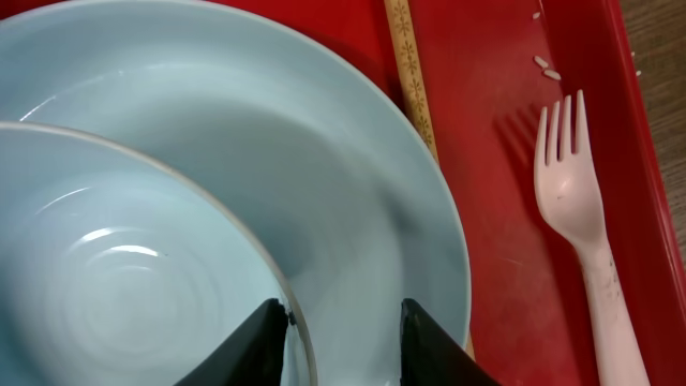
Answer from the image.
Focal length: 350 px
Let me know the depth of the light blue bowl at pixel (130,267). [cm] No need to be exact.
The depth is 11 cm.

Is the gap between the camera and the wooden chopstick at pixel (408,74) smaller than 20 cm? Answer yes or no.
yes

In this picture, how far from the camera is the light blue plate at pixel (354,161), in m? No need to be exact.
I'd estimate 0.12 m.

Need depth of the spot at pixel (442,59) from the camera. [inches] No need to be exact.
It's about 5 in away.

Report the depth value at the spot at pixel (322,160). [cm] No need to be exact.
Roughly 12 cm.

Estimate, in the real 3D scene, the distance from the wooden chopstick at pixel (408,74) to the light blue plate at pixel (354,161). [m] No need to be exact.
Straight line: 0.04 m.

